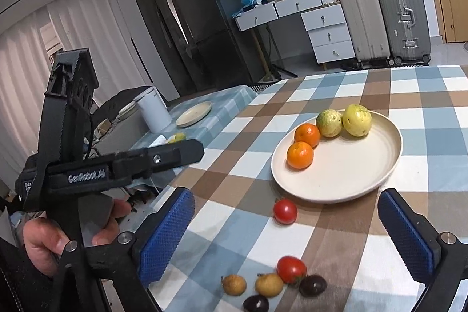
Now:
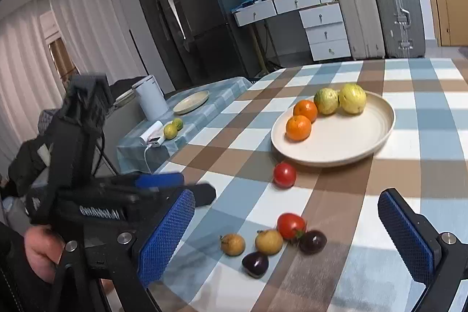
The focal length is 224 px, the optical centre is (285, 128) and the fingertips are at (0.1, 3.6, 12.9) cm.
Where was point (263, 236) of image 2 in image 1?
[263, 281]
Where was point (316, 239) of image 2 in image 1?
[316, 286]
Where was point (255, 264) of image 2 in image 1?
[256, 306]
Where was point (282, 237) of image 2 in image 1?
[282, 280]
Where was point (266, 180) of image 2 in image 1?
[266, 214]
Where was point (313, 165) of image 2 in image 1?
[315, 202]
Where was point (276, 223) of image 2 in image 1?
[276, 265]
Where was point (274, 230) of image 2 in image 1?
[273, 274]
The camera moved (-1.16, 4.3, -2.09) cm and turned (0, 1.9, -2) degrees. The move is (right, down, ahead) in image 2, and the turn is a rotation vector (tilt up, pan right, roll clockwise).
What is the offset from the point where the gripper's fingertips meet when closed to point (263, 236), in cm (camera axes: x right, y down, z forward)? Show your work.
In image 1: (263, 281)
Lens distortion: too large to triangulate
Depth by eye ≈ 20.5 cm
Right of the camera ≈ -2.3 cm
Down from the camera ≈ 10.8 cm
From the fingertips = (right, down, depth) − fingertips = (-2.3, 10.8, 20.5) − (0.1, 3.6, 12.9) = (-2.4, 7.2, 7.6) cm
Between the fingers? no
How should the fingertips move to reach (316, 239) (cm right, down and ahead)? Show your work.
In image 1: (316, 286)
Lens distortion: too large to triangulate
Depth by eye ≈ 19.1 cm
Right of the camera ≈ 2.9 cm
Down from the camera ≈ 10.4 cm
From the fingertips = (right, down, depth) − fingertips = (2.9, 10.4, 19.1) − (0.1, 3.6, 12.9) = (2.8, 6.8, 6.2) cm
Between the fingers? no
